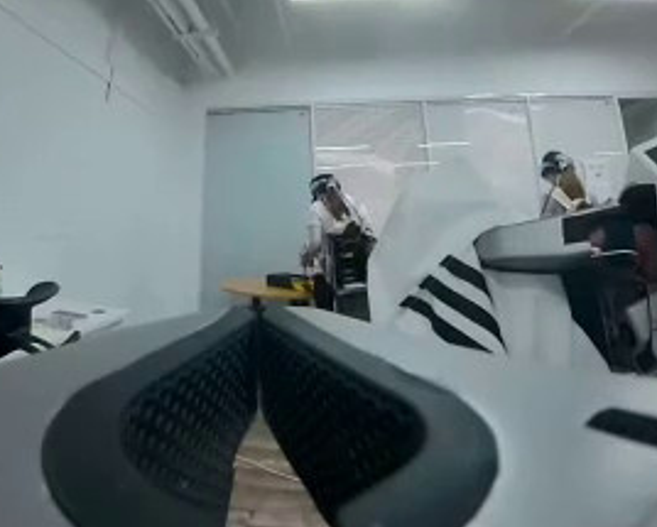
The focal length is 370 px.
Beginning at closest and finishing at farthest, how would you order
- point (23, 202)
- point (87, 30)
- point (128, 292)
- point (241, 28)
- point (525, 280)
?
point (525, 280) < point (23, 202) < point (87, 30) < point (128, 292) < point (241, 28)

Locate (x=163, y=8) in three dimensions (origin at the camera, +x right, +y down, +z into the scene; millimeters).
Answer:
(-1142, -1742, 1978)

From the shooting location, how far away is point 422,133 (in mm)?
3446

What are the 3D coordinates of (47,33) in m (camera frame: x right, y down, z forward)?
(-1.533, -1.166, 1.369)

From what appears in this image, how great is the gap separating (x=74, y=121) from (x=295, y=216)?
7.023 feet

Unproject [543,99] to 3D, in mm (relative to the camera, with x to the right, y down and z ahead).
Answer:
(2288, -1515, 3413)

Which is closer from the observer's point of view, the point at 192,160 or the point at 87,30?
the point at 87,30

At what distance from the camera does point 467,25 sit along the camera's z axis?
3314 mm

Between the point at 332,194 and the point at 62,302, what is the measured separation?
1.660 m

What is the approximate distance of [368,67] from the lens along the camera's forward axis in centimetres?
335.8

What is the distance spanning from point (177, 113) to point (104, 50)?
1335mm

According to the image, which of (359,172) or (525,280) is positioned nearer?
(525,280)

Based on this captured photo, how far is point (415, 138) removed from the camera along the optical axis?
344.7 centimetres

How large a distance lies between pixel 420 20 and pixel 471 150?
57.48 inches

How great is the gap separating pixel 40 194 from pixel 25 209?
0.129 m

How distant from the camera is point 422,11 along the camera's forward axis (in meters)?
3.272

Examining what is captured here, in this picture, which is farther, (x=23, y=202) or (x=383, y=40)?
(x=383, y=40)

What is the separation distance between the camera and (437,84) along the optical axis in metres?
3.392

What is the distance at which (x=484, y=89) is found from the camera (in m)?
3.406

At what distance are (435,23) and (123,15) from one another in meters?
3.089

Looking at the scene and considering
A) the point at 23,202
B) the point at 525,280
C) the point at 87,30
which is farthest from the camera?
the point at 87,30

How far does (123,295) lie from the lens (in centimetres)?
253.8

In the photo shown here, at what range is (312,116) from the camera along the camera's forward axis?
3.408 m
